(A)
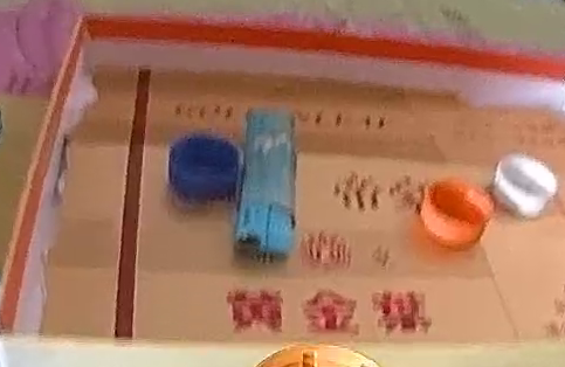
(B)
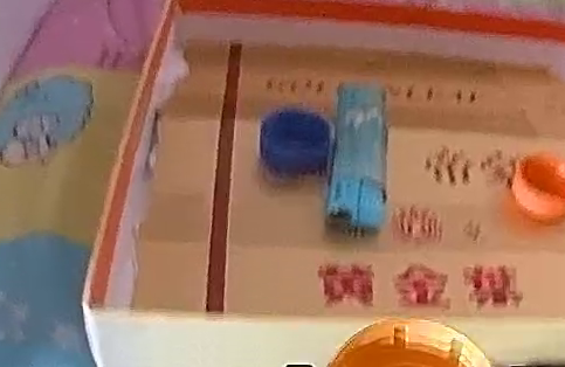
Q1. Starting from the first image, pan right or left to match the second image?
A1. Left.

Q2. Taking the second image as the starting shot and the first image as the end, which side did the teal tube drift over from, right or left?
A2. Right.

